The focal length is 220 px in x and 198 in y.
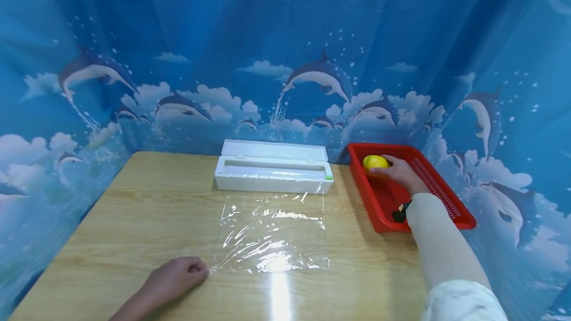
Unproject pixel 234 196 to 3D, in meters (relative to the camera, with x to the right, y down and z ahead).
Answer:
(-0.151, 0.117, 0.645)

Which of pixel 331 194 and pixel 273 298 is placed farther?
pixel 331 194

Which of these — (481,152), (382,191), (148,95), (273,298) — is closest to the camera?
(273,298)

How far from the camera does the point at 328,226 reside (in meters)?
0.619

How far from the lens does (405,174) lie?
23.37 inches

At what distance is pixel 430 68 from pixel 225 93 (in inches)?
22.16

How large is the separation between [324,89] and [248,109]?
223 millimetres

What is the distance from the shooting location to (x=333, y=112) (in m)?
0.658

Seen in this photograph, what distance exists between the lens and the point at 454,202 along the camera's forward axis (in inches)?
24.74

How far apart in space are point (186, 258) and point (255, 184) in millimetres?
267

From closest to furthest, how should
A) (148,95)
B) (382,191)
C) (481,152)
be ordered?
(481,152)
(148,95)
(382,191)

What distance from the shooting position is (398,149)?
75.9cm

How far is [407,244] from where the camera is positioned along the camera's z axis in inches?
23.54

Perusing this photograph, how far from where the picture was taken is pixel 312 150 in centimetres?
72.8

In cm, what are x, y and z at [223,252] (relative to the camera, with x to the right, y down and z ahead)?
(-14.8, 24.5, 52.4)

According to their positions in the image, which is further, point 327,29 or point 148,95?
point 148,95

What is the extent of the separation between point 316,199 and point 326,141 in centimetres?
22.0

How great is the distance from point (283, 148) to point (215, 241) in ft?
1.163

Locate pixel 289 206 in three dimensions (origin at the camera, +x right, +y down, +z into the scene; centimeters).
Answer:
(1.2, 15.1, 65.0)

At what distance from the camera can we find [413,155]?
774 mm

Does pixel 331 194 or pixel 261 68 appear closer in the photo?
pixel 261 68

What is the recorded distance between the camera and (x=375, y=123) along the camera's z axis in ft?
2.342

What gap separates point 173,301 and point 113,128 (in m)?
0.519
